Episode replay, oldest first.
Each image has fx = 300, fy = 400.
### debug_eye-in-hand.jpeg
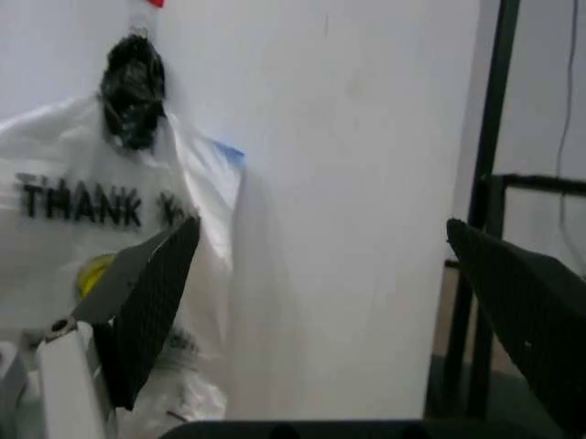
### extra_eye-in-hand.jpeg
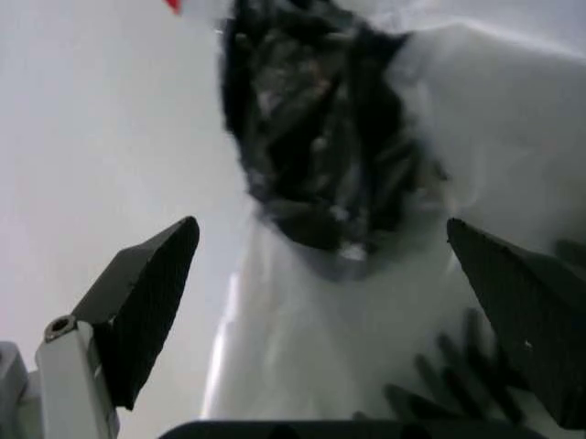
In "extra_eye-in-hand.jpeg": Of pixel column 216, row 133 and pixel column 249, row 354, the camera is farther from pixel column 216, row 133.
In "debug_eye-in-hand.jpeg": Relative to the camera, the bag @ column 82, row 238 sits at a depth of 38.3 centimeters.
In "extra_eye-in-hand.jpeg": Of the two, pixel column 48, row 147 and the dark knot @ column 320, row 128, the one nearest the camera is the dark knot @ column 320, row 128.
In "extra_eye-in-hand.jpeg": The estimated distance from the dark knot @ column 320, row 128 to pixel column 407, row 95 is 3.4 centimeters.
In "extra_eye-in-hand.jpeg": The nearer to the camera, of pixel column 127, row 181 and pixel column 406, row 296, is pixel column 406, row 296.
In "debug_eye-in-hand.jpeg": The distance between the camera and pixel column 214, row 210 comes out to 38.3 centimeters.
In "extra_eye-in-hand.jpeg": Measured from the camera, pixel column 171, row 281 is 9.9 centimeters away.
